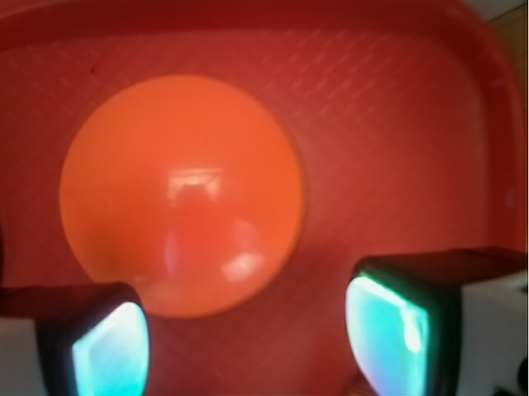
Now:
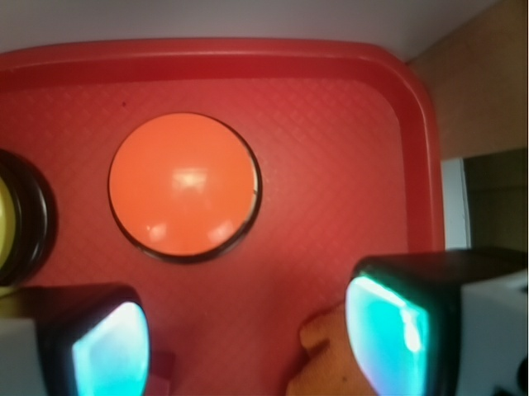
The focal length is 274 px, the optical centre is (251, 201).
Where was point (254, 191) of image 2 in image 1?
moved
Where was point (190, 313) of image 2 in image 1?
[200, 376]
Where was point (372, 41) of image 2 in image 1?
out of view
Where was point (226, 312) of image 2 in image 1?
[251, 372]
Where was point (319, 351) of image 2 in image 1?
out of view
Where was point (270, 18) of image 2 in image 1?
out of view
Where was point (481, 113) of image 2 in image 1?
out of view
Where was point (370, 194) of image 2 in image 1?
[448, 200]
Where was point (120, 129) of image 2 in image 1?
[87, 108]
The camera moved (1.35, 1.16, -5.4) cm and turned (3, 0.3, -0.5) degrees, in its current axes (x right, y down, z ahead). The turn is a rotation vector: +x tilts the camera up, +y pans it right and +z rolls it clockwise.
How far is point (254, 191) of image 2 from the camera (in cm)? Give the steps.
Same point in image 1: it moved, so can't triangulate
Depth ≈ 13.7 cm
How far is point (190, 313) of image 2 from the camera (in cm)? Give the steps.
Same point in image 1: (200, 376)
Lens distortion: too large to triangulate
Depth ≈ 15.9 cm
